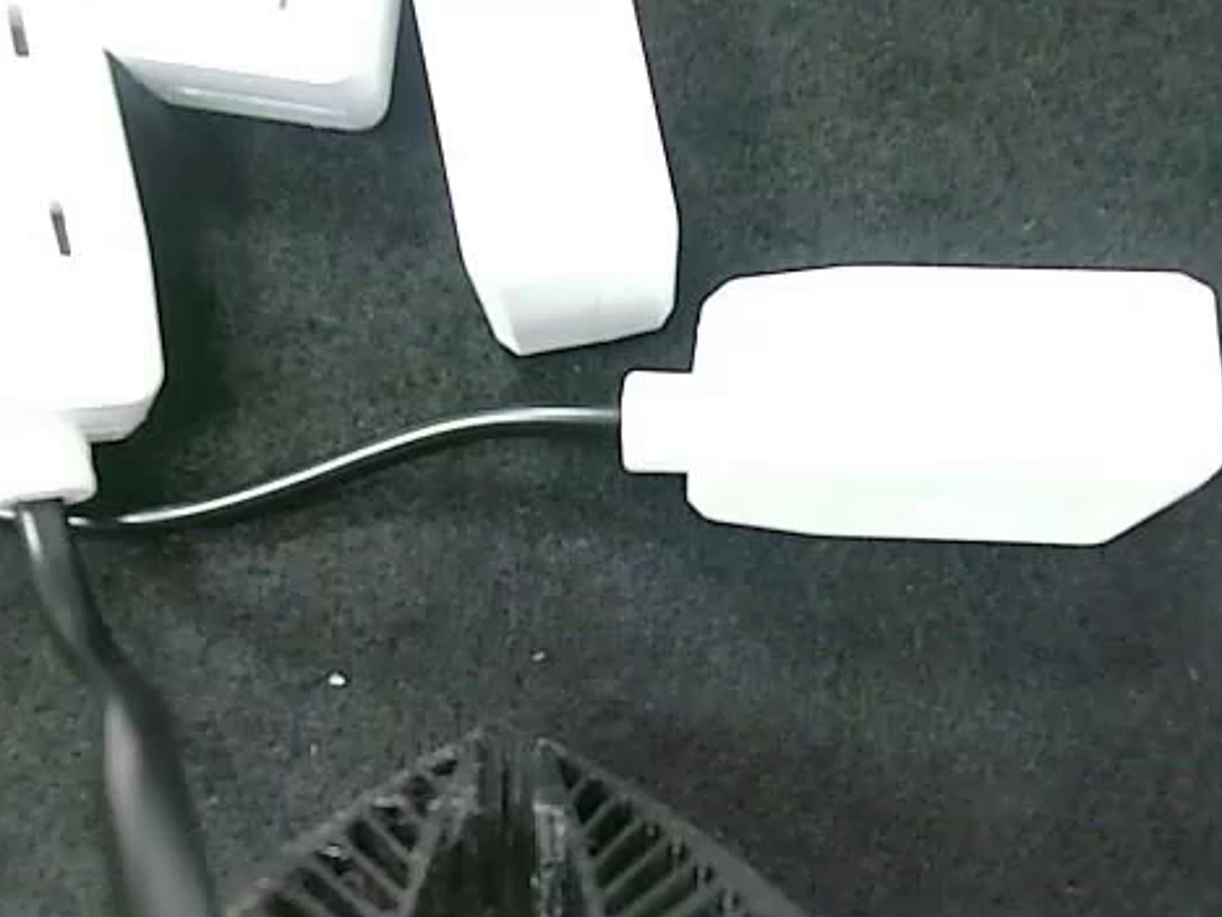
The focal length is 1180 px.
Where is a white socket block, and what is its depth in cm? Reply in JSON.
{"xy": [560, 186], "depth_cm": 12.3}
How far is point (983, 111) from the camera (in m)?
0.14
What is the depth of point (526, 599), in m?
0.14
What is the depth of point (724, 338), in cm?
11.4
